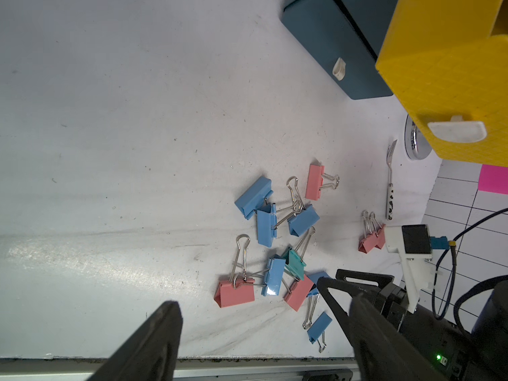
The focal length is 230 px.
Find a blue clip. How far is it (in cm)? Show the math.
Position in the image: (250, 201)
Edges: (241, 211), (271, 181)
Size in the image = sqrt((271 - 241)**2 + (211 - 181)**2) = 42 px
Real size ~ 5.3 cm
Distance = focal length * real size / size in the image = 230 * 5.3 / 42 = 29.0 cm
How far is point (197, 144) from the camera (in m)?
0.244
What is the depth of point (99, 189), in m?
0.198
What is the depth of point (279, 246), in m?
0.343
